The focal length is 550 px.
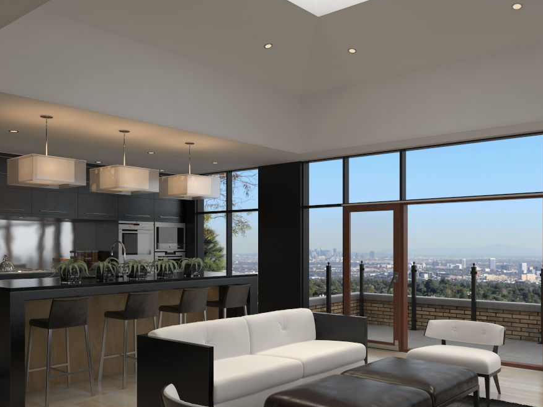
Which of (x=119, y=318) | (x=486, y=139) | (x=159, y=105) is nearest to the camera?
(x=119, y=318)

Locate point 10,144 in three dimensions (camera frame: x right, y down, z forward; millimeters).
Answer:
(-3352, -750, 7234)

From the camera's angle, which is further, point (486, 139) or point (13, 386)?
point (486, 139)

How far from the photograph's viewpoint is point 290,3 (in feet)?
19.0

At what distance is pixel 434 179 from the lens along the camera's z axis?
712cm

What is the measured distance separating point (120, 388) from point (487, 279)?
18.8 ft

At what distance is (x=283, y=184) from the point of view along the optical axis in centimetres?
868

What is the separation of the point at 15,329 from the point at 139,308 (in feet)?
3.96

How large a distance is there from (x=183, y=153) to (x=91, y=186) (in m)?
1.89

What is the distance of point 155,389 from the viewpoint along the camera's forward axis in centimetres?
397

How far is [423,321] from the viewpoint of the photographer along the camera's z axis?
899 centimetres

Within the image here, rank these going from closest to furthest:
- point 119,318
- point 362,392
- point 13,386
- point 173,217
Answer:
point 362,392
point 13,386
point 119,318
point 173,217

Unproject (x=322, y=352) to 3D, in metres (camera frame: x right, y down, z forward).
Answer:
(0.44, 1.28, 4.61)

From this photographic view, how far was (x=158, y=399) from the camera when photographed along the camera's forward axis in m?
3.94

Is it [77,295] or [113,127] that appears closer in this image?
[77,295]

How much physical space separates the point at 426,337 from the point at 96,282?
5.18 m

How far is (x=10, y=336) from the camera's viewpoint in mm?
4678

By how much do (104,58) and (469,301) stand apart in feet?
20.8

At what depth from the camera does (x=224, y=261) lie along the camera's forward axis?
9607mm

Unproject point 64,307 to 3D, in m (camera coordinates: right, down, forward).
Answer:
(-1.87, 0.94, 4.95)

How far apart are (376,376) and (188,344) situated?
142cm

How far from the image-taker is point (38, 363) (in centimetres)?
542

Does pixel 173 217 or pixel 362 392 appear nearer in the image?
pixel 362 392
